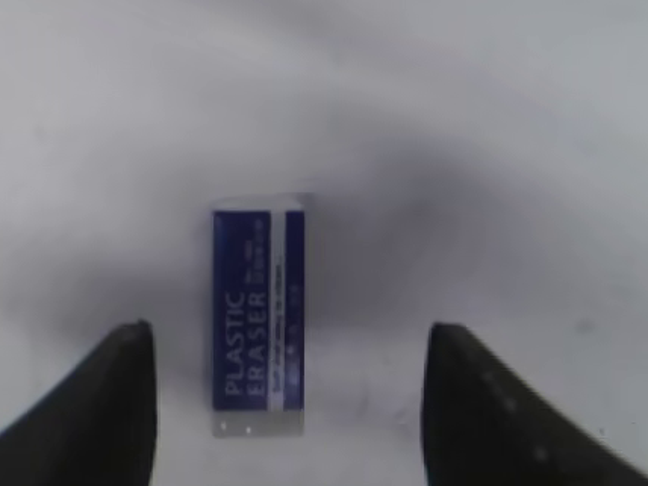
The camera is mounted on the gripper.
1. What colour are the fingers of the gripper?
The fingers of the gripper are black.
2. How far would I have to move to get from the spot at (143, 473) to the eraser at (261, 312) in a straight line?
0.050 metres
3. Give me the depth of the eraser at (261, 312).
0.156 metres
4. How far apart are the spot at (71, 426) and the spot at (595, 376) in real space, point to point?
0.135 metres
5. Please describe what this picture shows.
The picture shows a plastic eraser in a dark blue and white sleeve lying on a pale surface, with two gripper fingers visible at the lower edge.
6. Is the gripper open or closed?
The gripper is open.
